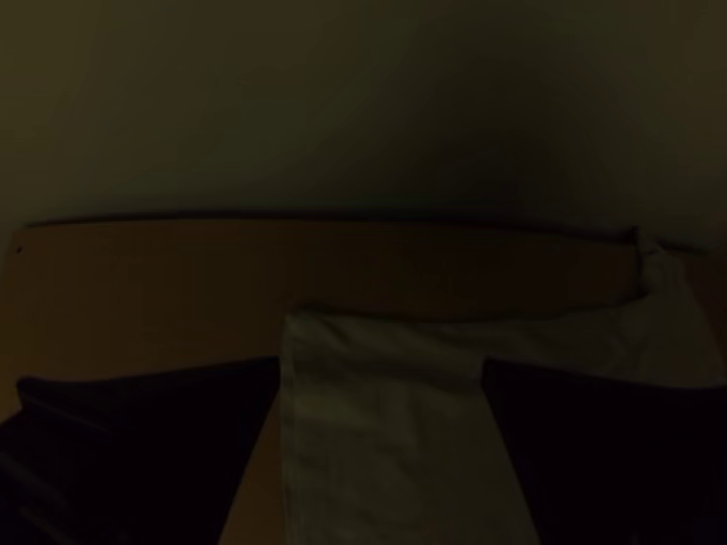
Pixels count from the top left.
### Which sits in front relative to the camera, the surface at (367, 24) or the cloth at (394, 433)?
surface at (367, 24)

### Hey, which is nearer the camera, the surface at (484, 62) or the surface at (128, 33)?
surface at (128, 33)

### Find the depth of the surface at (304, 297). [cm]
26

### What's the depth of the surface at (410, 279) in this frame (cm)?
28

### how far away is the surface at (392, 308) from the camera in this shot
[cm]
26

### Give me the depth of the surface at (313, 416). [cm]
21

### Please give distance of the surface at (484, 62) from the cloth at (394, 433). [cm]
26

